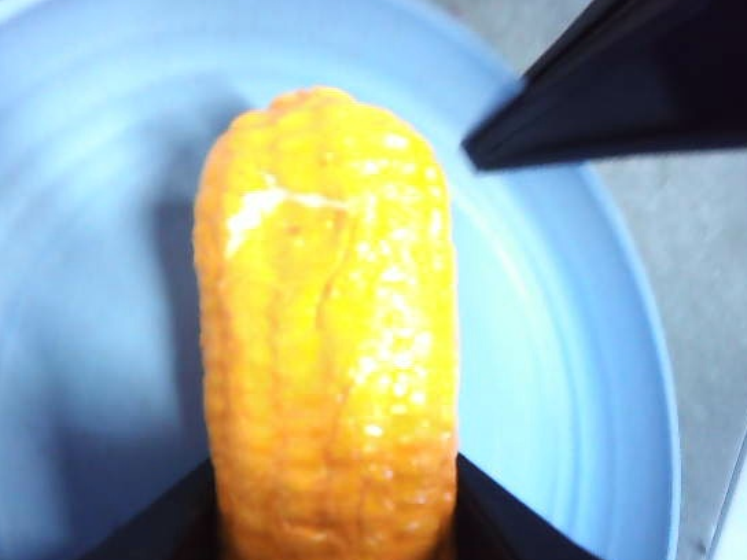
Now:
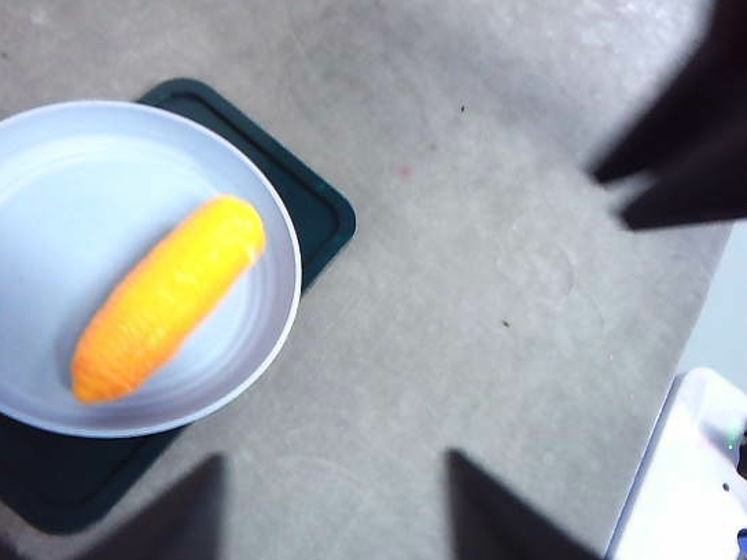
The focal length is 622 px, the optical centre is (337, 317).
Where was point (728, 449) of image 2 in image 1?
out of view
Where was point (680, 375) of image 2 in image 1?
out of view
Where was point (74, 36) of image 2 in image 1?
out of view
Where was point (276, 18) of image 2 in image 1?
out of view
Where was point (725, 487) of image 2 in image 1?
out of view
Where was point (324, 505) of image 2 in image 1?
hidden
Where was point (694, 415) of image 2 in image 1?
out of view
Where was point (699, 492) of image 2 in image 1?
out of view
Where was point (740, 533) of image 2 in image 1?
out of view
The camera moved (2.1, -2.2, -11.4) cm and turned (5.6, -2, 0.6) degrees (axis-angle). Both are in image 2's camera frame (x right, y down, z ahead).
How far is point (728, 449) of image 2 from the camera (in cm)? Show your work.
Match in image 1: out of view, so can't triangulate
Depth by eye ≈ 45.2 cm
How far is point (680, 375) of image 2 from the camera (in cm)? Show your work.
Match in image 1: out of view, so can't triangulate
Depth by eye ≈ 46.8 cm
